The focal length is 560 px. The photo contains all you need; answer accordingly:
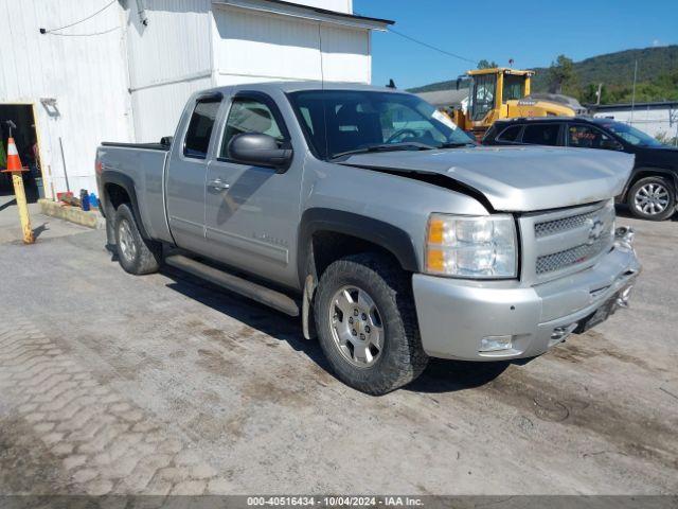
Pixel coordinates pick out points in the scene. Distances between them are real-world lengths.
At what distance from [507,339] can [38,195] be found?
15.3 m

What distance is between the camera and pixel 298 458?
9.69 feet

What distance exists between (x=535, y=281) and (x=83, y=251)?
7.18 m

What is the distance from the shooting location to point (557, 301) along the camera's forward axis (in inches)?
119

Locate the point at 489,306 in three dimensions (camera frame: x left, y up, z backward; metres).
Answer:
(-0.78, -0.27, -2.88)

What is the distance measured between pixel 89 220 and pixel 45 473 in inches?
329

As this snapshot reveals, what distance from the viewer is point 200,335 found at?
471 centimetres

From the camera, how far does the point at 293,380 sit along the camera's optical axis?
385 centimetres

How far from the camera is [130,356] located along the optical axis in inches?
169

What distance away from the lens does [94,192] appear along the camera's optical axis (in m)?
14.2

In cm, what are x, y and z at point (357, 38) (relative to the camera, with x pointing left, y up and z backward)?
(-49, 570, -1479)

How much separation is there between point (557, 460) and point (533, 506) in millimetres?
426

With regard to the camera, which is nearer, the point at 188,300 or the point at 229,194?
the point at 229,194

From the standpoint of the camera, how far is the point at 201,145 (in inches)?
197

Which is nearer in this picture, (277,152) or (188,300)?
(277,152)

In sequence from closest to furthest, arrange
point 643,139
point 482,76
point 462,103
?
point 643,139 → point 482,76 → point 462,103

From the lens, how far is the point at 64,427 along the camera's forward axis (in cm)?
328

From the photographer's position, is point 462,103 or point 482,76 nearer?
point 482,76

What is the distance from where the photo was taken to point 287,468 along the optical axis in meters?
2.87

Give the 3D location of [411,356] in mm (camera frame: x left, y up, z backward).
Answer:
(-427, -602, -3293)

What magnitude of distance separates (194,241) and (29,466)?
254cm

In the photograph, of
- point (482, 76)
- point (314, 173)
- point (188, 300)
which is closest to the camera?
point (314, 173)

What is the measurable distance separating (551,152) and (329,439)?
7.70ft
